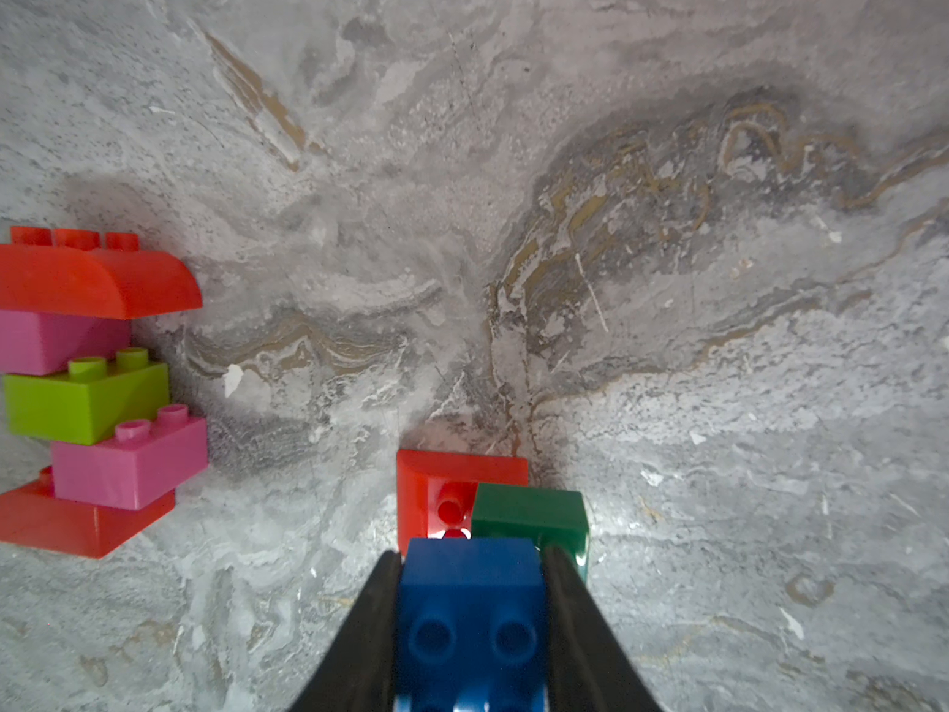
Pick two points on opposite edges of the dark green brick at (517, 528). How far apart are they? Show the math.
Actual span ≈ 3.1 cm
Edge pixels: (470, 524), (588, 536)
Span in pixels = √((588 - 470)² + (536 - 524)²) = 119 px
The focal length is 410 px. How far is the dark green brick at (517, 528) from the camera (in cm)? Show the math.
Depth = focal length × actual span / span in pixels = 410 × 3.1 / 119 = 10.7 cm
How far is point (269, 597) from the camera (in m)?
0.174
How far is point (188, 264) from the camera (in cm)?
15.5
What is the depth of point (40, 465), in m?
0.181
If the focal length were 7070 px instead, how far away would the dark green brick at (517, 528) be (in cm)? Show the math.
Depth = focal length × actual span / span in pixels = 7070 × 3.1 / 119 = 184.2 cm
